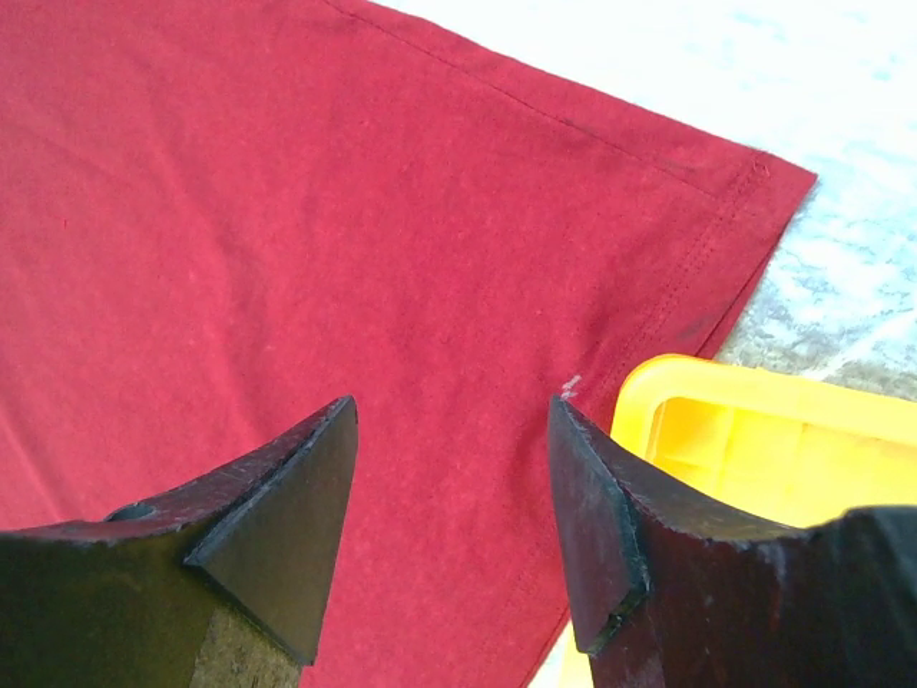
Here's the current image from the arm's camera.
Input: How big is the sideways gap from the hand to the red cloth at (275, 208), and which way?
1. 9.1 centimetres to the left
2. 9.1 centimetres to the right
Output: 1
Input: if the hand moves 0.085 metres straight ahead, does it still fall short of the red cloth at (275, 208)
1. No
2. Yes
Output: 2
